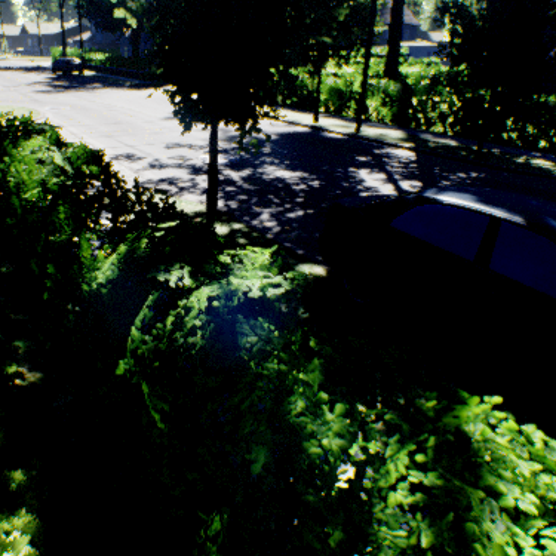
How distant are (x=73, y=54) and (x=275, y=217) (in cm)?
6532

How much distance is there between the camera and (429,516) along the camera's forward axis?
1.74 meters

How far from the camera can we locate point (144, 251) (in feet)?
11.1

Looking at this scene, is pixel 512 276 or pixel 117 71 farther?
pixel 117 71

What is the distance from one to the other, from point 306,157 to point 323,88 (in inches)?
391

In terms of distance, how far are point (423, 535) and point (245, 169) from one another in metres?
11.5

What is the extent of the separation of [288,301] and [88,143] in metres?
13.6

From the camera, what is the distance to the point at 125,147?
46.4ft

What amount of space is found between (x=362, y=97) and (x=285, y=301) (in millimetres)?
16133

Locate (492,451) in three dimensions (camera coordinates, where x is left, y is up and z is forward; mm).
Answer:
(-859, -691, 2251)

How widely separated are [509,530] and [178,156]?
13.0 metres

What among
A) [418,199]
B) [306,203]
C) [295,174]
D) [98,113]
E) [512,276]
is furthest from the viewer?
[98,113]

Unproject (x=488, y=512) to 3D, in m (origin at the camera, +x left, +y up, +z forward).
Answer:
(-0.77, -0.86, 2.08)

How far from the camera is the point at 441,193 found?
219 inches

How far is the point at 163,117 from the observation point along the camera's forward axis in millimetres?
20033

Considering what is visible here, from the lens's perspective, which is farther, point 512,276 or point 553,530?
point 512,276

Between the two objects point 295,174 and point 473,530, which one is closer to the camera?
point 473,530

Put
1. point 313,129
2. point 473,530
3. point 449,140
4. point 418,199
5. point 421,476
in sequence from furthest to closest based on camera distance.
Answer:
point 313,129 > point 449,140 > point 418,199 > point 421,476 > point 473,530

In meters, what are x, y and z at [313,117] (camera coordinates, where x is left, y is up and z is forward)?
(-1.44, 6.80, 19.71)

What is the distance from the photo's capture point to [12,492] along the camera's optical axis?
284cm

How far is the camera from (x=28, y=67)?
52.3 meters

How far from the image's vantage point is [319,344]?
2.61 metres

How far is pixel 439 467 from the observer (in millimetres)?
2035
